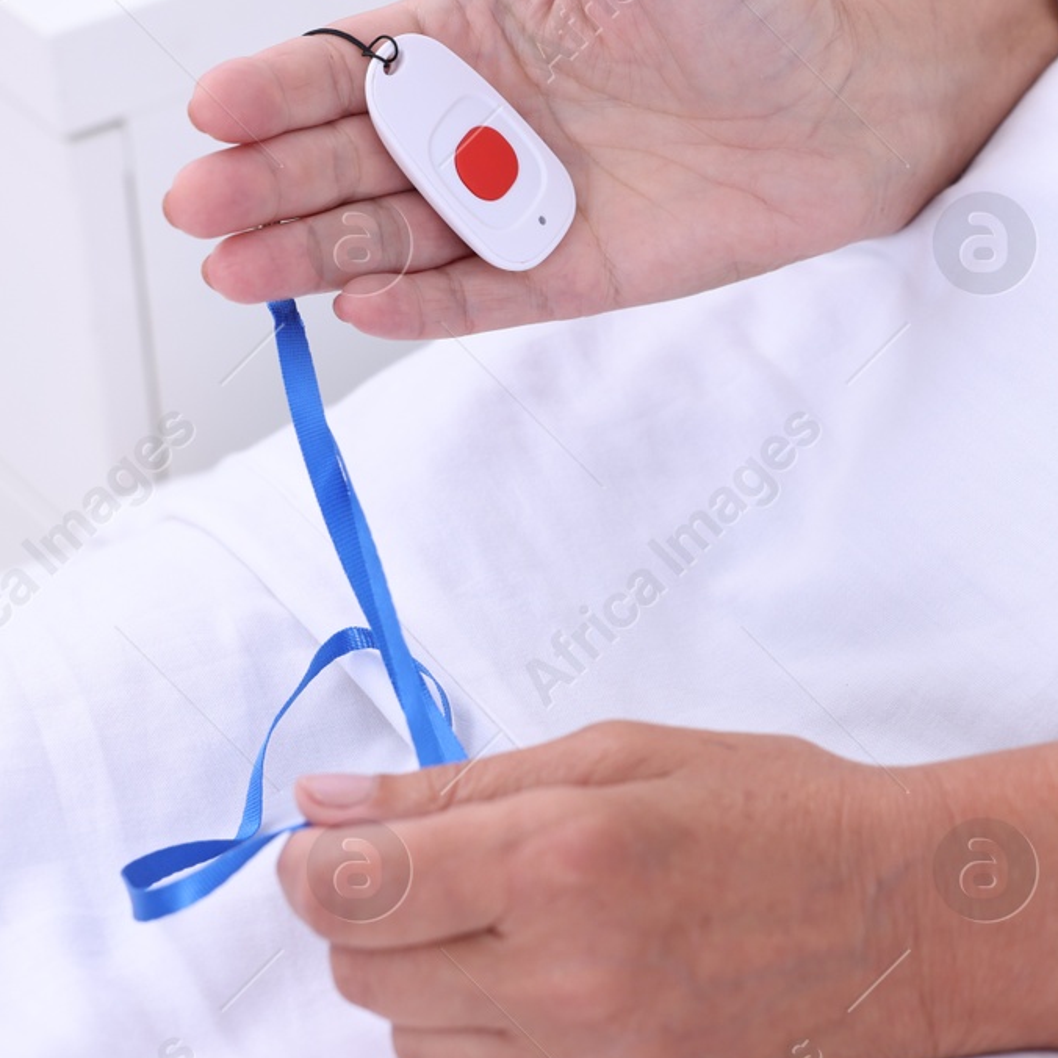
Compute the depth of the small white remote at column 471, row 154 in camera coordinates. Close to 27.1 inches.
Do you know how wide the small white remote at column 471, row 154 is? Best guess: 1.1 inches.
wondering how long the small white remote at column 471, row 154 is 2.2 inches or so.
